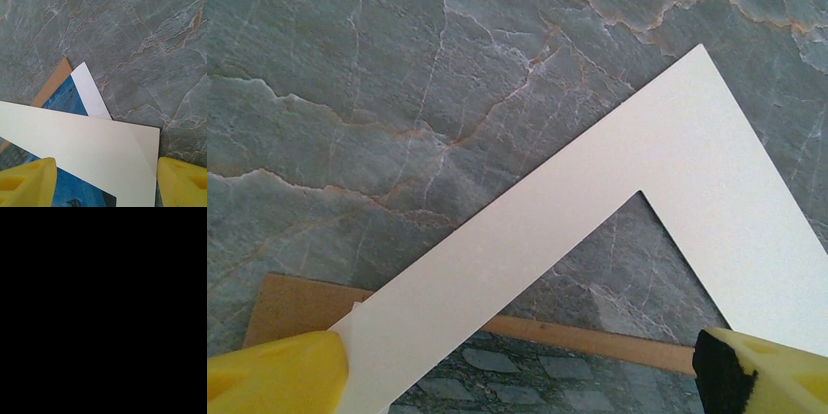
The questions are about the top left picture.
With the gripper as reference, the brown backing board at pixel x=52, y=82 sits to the left.
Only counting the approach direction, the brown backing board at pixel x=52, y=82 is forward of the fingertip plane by 8.2 cm.
